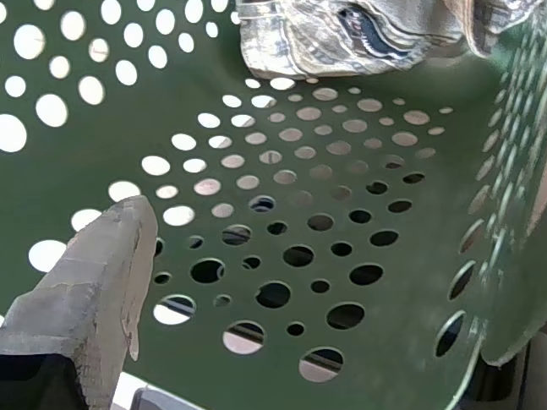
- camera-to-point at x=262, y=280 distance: 0.244 meters
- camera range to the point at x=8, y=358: 0.079 meters
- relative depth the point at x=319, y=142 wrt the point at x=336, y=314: 0.107 meters
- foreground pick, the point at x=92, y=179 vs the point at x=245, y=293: the point at x=245, y=293
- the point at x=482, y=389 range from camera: 0.271 meters
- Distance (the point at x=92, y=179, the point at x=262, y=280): 0.106 meters
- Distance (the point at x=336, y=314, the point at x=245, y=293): 0.041 meters
